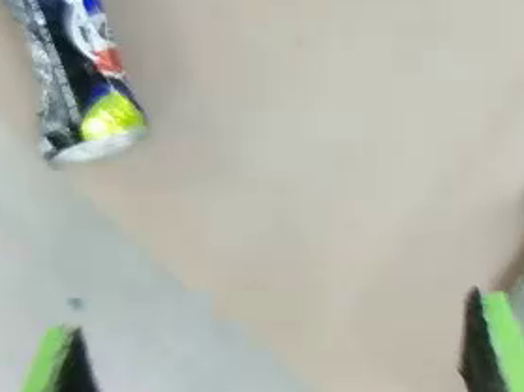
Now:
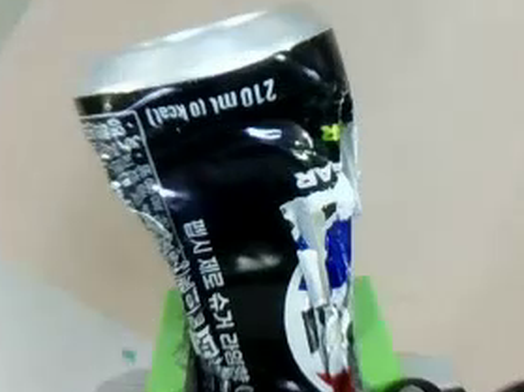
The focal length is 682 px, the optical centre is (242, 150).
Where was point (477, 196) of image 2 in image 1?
[427, 148]
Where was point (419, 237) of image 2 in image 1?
[369, 175]
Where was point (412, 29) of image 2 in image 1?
out of view
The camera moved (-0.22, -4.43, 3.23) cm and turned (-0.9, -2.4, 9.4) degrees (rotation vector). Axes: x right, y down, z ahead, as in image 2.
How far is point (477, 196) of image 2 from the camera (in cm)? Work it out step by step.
In image 1: (427, 148)
Lens distortion: too large to triangulate
Depth by eye ≈ 30.4 cm
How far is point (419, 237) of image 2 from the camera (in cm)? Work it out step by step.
In image 1: (369, 175)
Lens distortion: small
With the camera's turn undone = (369, 175) rotated by (0.9, 2.4, -9.4) degrees = (400, 141)
Shift in y = 141 - 237 = -96 px
Pixels from centre = 141 - 150 = -9 px
Depth = (focal length * move down - pixels from centre * move ahead) / shift = (682 * (-4.43) - (-9) * 3.23) / (-96) = (-3021.26 - (-29.07)) / (-96) = -2992.19 / (-96) = 31.2 cm
